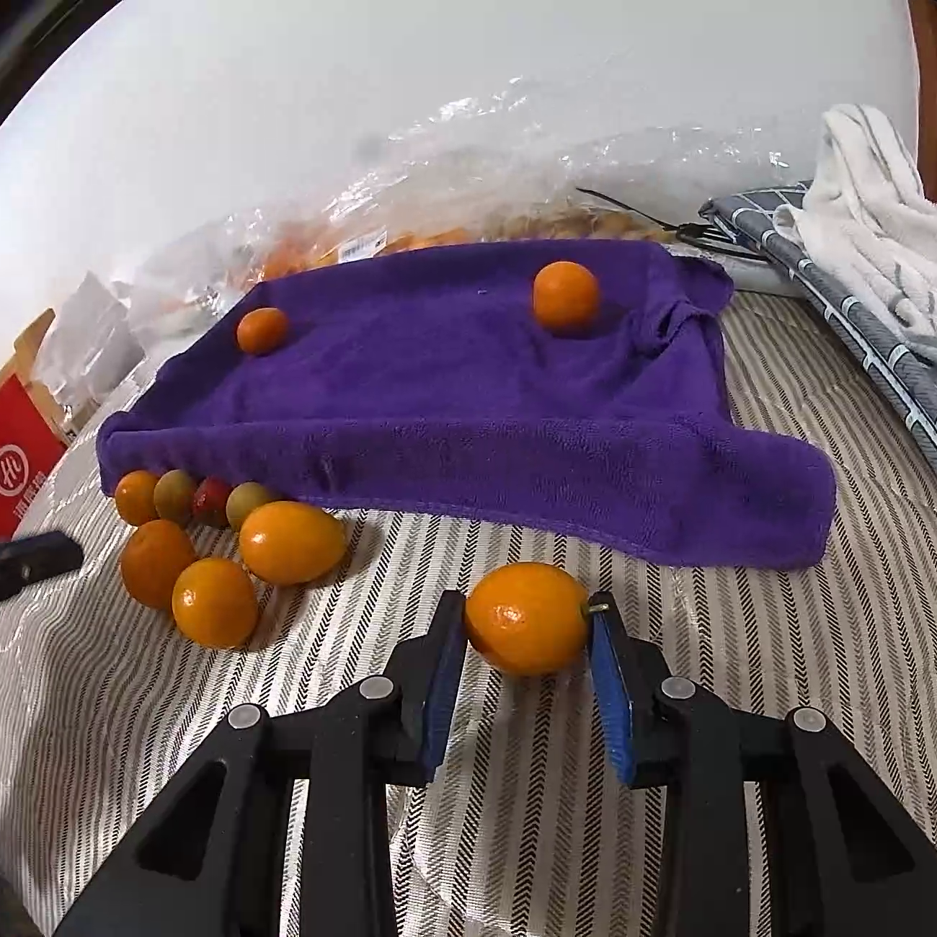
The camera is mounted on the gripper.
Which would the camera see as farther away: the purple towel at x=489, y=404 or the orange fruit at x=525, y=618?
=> The purple towel.
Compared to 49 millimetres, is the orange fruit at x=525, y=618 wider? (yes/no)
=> No.
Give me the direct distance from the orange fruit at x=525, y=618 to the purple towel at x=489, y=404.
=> About 121 millimetres.
